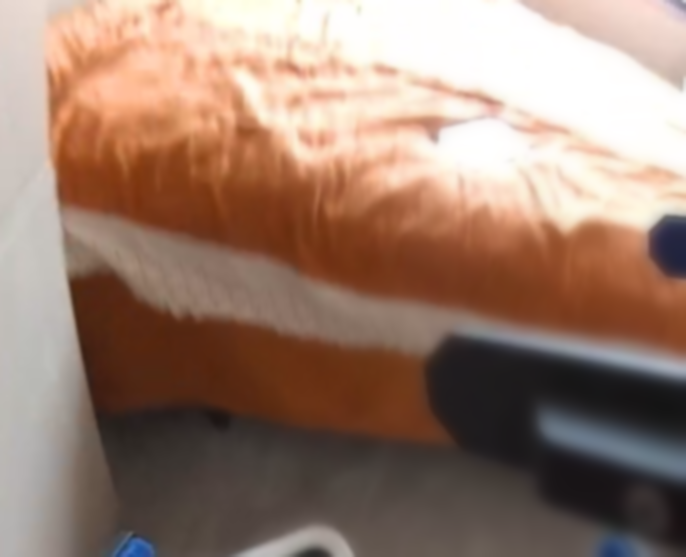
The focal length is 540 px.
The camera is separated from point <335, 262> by fifty-six centimetres.
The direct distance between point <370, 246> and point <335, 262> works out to four centimetres.
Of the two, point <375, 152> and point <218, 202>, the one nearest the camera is point <218, 202>.
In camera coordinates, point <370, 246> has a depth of fifty-six centimetres.
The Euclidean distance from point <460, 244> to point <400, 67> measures forty-three centimetres.
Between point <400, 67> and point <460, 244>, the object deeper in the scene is point <400, 67>.
